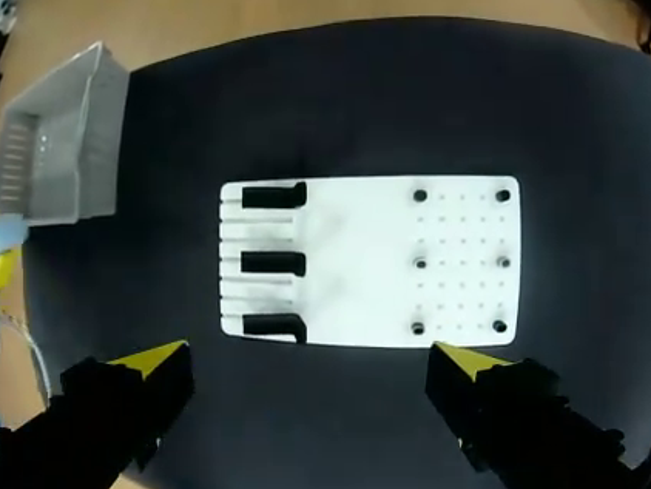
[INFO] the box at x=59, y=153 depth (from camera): 40.8cm
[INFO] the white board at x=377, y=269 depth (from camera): 29.6cm
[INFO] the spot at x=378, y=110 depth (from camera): 30.0cm
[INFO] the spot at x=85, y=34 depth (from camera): 139.6cm
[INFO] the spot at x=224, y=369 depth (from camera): 33.6cm
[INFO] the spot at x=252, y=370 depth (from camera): 32.9cm
